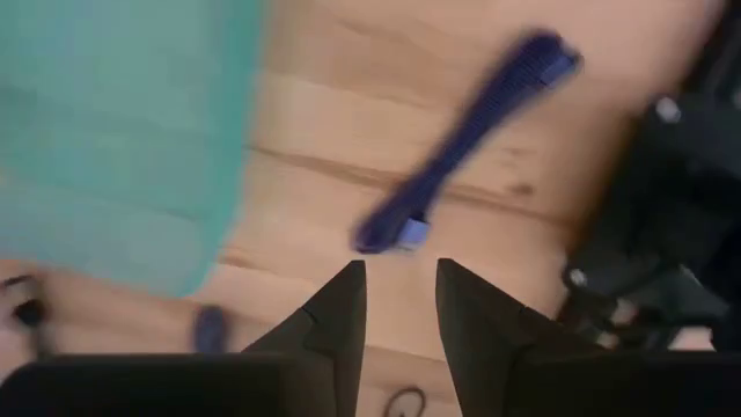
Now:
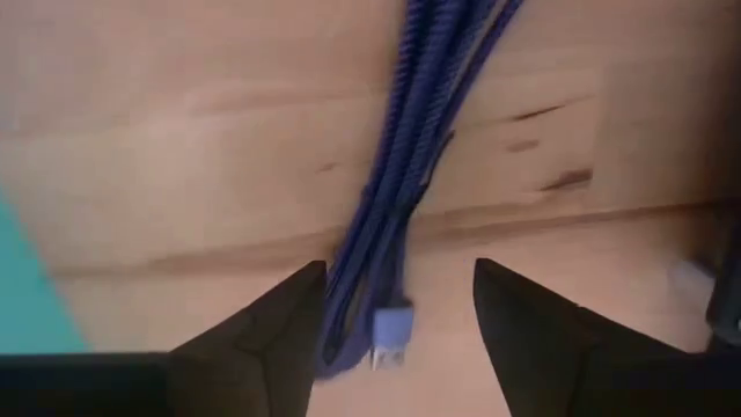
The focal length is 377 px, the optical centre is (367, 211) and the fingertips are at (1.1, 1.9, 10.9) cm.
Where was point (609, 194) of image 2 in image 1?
[539, 204]
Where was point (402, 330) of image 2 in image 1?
[421, 234]
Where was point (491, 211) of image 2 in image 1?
[483, 192]
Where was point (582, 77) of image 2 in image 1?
[546, 143]
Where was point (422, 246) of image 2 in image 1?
[443, 196]
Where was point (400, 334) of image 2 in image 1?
[419, 235]
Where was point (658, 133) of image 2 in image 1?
[569, 182]
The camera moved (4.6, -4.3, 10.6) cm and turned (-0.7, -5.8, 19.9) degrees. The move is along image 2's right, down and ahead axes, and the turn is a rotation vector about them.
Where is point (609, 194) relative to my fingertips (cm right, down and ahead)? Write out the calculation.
In image 1: (539, 204)
Lens distortion: small
Without the rotation = (539, 204) rotated by (0.7, 5.8, -19.9) degrees = (573, 131)
Parallax in y = 131 - 194 = -63 px
Pixels from centre = 131 - 211 = -80 px
Depth = (focal length * move down - pixels from centre * move ahead) / parallax = (377 * (-4.3) - (-80) * 10.6) / (-63) = (-1621.1 - (-848)) / (-63) = -773.1 / (-63) = 12.3 cm
Right of the camera = (x - centre x) * depth / focal length = (609 - 367) * 12.3 / 377 = 7.9 cm
Down from the camera = (y - centre y) * depth / focal length = (194 - 211) * 12.3 / 377 = -0.6 cm
From the fingertips = (right, down, depth) - fingertips = (7.9, -0.6, 12.3) - (1.1, 1.9, 10.9) = (6.8, -2.5, 1.4) cm
Between the fingers? no
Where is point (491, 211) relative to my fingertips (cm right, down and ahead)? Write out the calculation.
In image 1: (483, 192)
Lens distortion: small
Without the rotation = (483, 192) rotated by (0.7, 5.8, -19.9) degrees = (511, 140)
Parallax in y = 140 - 211 = -71 px
Pixels from centre = 140 - 211 = -71 px
Depth = (focal length * move down - pixels from centre * move ahead) / parallax = (377 * (-4.3) - (-71) * 10.6) / (-71) = (-1621.1 - (-752.6)) / (-71) = -868.5 / (-71) = 12.2 cm
Right of the camera = (x - centre x) * depth / focal length = (491 - 367) * 12.2 / 377 = 4.0 cm
Down from the camera = (y - centre y) * depth / focal length = (211 - 211) * 12.2 / 377 = 0.0 cm
From the fingertips = (right, down, depth) - fingertips = (4.0, 0.0, 12.2) - (1.1, 1.9, 10.9) = (2.9, -1.9, 1.3) cm
Between the fingers? no
